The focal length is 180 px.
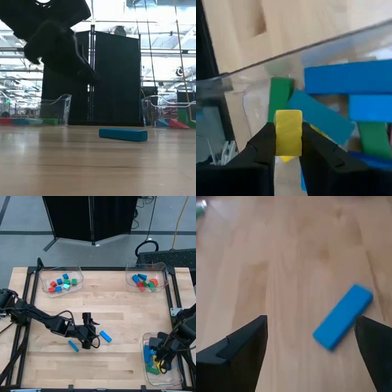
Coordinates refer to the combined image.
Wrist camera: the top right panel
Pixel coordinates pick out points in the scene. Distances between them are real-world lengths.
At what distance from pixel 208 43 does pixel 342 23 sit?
0.189 metres

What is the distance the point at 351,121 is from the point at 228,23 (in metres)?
0.203

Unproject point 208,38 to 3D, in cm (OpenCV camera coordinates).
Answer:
(-12.9, -9.0, 25.1)

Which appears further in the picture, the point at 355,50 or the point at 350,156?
the point at 355,50

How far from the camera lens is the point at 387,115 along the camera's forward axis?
0.167 meters

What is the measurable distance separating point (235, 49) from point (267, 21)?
2.34 inches

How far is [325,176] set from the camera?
6.5 cm

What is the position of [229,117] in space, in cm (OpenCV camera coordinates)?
(-10.0, 3.0, 26.4)

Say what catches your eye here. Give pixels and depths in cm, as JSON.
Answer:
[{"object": "yellow block", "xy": [288, 122], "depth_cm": 9.5}]

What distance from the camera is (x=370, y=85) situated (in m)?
0.172

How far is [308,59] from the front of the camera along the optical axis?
0.213 m

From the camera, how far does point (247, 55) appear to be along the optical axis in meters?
0.237

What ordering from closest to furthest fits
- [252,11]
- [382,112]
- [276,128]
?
[276,128]
[382,112]
[252,11]

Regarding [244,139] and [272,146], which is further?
[244,139]

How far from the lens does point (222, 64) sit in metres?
0.252

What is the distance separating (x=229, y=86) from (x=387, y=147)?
0.697 ft

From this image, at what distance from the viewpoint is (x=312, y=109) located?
0.633 ft

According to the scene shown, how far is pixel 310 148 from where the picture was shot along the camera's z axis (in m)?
0.080
